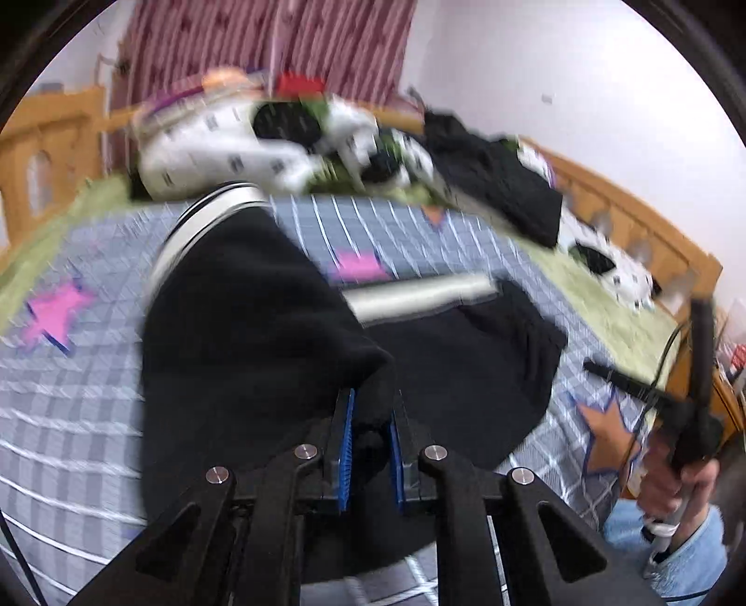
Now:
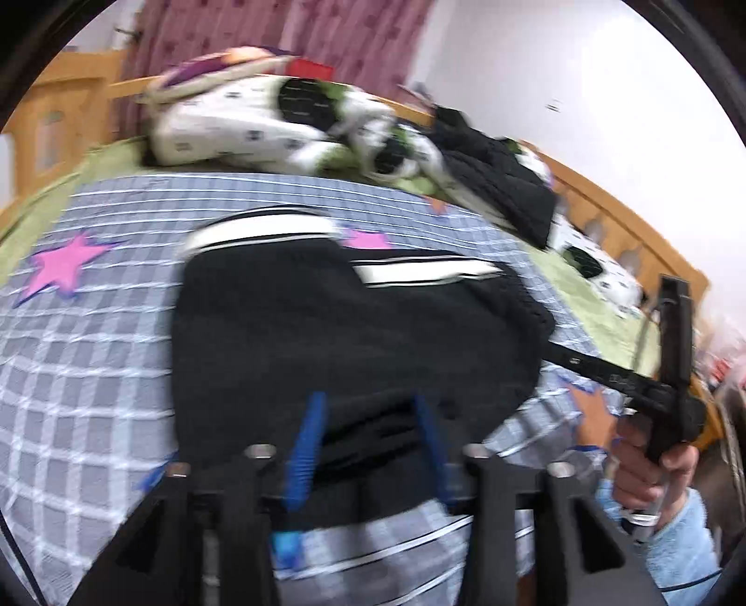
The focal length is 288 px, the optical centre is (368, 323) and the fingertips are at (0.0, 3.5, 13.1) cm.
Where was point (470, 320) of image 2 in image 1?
[469, 350]
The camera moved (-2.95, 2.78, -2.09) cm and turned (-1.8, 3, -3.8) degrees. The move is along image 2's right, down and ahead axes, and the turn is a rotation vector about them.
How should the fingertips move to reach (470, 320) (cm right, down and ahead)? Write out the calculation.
Same point in image 1: (469, 350)
Lens distortion: too large to triangulate
Depth ~ 33.8 cm
Right of the camera ~ 12.6 cm
Down from the camera ~ -0.5 cm
From the fingertips = (right, down, depth) - fingertips = (12.6, -0.5, 33.8) - (0.0, 3.5, 13.1) = (12.6, -4.0, 20.7) cm
Between the fingers? no
